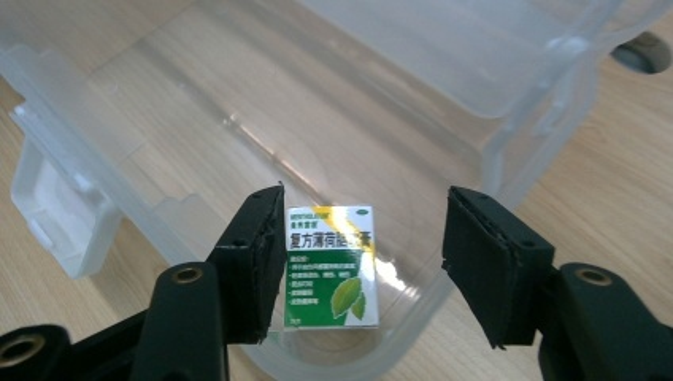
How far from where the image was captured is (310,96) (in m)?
0.273

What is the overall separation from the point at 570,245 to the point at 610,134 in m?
0.098

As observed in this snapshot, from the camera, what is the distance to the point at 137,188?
0.247 meters

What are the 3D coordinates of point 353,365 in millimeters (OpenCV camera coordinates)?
(10, 100, 195)

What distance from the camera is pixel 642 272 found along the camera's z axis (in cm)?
21.3

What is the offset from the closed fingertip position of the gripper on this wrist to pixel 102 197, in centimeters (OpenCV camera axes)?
(-10.5, -0.3, 2.9)

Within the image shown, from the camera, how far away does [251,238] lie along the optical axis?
0.074m

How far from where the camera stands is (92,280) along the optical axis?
22.2cm

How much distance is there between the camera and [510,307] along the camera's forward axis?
7.0 cm

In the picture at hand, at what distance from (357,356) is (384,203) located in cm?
9.6

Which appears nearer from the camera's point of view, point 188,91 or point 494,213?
point 494,213

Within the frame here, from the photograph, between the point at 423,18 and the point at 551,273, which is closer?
the point at 551,273

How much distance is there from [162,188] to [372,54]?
7.70 inches

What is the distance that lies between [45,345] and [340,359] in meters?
0.170

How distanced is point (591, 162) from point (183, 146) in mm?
297

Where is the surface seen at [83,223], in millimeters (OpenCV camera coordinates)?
(-115, 15, 156)

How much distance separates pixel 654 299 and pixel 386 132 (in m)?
0.196

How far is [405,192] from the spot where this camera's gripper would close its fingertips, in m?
0.132

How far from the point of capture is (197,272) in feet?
0.223

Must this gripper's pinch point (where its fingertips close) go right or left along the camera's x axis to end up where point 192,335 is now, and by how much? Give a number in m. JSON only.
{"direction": "left", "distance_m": 0.031}

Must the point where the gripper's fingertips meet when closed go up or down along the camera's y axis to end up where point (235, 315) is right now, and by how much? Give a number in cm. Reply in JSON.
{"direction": "down", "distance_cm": 2.0}

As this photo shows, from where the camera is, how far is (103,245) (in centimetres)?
15.9

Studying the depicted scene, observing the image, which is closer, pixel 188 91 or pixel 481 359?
pixel 481 359

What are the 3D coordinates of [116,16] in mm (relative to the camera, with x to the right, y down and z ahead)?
(-204, -161, 318)

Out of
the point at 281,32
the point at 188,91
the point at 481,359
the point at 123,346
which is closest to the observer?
the point at 123,346

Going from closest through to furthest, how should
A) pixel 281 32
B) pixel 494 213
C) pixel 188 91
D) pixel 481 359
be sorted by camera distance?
pixel 494 213 → pixel 481 359 → pixel 188 91 → pixel 281 32

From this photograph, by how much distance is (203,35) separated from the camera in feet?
0.997
